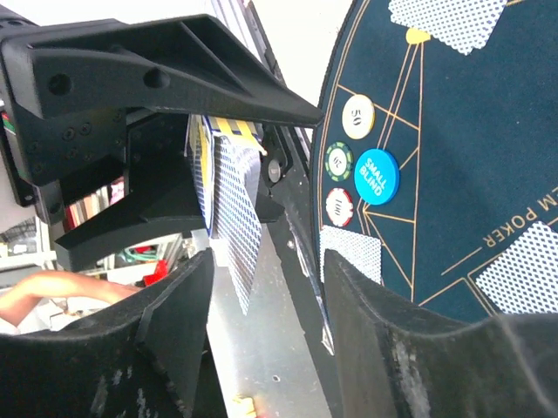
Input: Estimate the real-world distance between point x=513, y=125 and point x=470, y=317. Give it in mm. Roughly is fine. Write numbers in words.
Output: one hundred thirty-eight millimetres
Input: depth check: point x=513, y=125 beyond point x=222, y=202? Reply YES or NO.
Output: YES
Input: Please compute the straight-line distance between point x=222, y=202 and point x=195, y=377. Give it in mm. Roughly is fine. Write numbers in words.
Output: seventy-five millimetres
